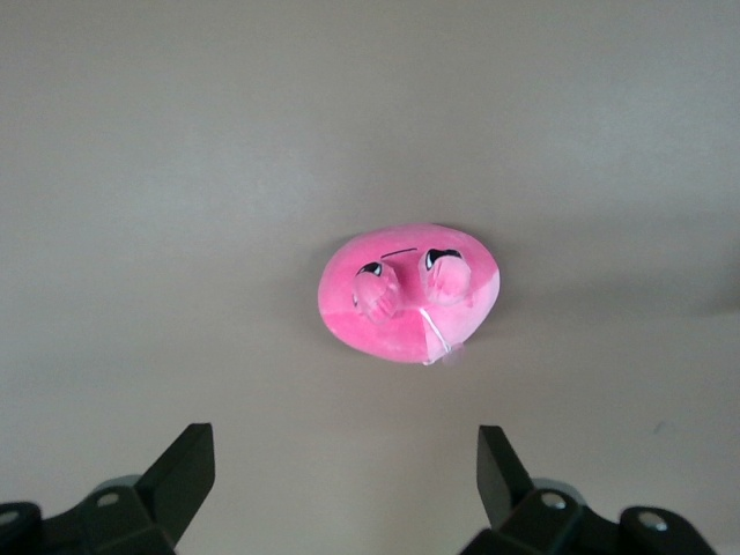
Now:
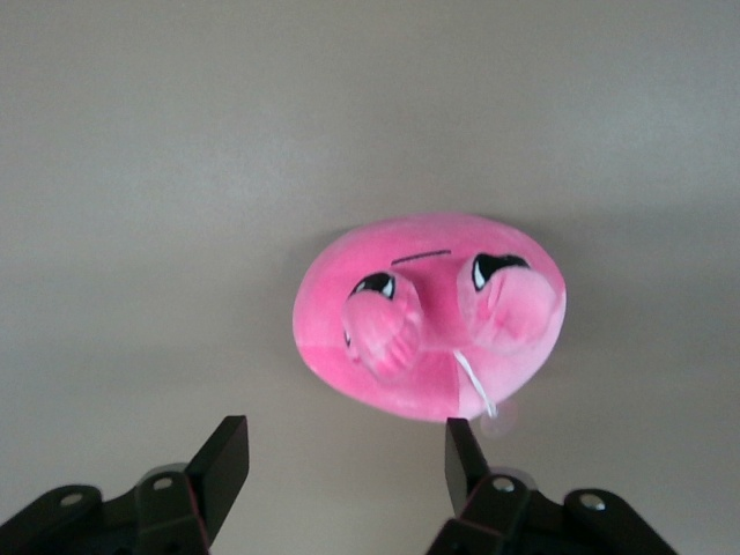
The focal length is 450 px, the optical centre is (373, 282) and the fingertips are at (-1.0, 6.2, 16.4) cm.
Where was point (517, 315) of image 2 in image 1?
[448, 281]
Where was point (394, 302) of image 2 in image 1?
[381, 278]
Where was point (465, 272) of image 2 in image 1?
[422, 260]
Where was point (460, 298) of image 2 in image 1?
[420, 276]
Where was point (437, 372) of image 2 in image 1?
[411, 324]
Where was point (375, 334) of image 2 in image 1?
[370, 295]
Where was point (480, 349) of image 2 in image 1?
[434, 307]
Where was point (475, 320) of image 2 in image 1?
[427, 287]
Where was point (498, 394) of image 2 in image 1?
[451, 337]
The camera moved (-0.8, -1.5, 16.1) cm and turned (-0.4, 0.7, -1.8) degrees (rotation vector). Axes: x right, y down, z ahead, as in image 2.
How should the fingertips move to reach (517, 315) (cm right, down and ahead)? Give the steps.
In image 1: (448, 281)
Lens distortion: small
With the camera's turn undone = (448, 281) rotated by (0.4, -0.7, 1.8) degrees = (442, 280)
Shift in x = 442 - 517 = -75 px
Pixels from centre = 442 - 373 = 69 px
Depth = (focal length * move right - pixels from centre * move ahead) / shift = (450 * (-0.8) - 69 * 16.1) / (-75) = (-360 - 1110.9) / (-75) = -1470.9 / (-75) = 19.6 cm
Right of the camera = (x - centre x) * depth / focal length = (517 - 373) * 19.6 / 450 = 6.3 cm
Down from the camera = (y - centre y) * depth / focal length = (315 - 282) * 19.6 / 450 = 1.4 cm
Offset = (right, down, depth) - fingertips = (6.3, 1.4, 19.6) - (-1.0, 6.2, 16.4) = (7.3, -4.8, 3.2) cm
If I closed now, would that point be between the fingertips? no
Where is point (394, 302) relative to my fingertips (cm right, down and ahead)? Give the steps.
In image 1: (381, 278)
Lens distortion: small
With the camera's turn undone = (381, 278) rotated by (0.4, -0.7, 1.8) degrees = (376, 275)
Shift in y = 275 - 302 = -27 px
Pixels from centre = 275 - 282 = -7 px
Depth = (focal length * move down - pixels from centre * move ahead) / shift = (450 * (-1.5) - (-7) * 16.1) / (-27) = (-675 - (-112.7)) / (-27) = -562.3 / (-27) = 20.8 cm
Right of the camera = (x - centre x) * depth / focal length = (394 - 373) * 20.8 / 450 = 1.0 cm
Down from the camera = (y - centre y) * depth / focal length = (302 - 282) * 20.8 / 450 = 0.9 cm
Offset = (right, down, depth) - fingertips = (1.0, 0.9, 20.8) - (-1.0, 6.2, 16.4) = (2.0, -5.3, 4.4) cm
If I closed now, would that point be between the fingertips? no
